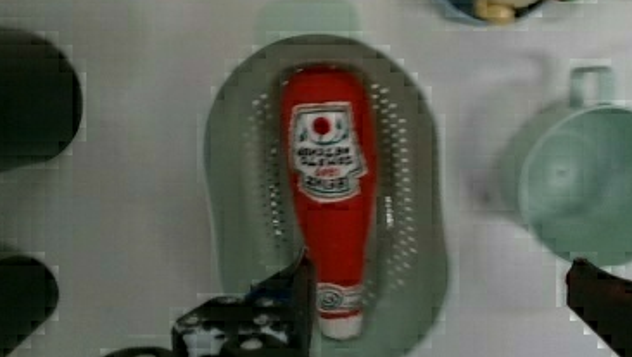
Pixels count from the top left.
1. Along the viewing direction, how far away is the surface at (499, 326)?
0.406 m
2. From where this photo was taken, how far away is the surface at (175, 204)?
0.411 m
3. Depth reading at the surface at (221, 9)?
0.408 m
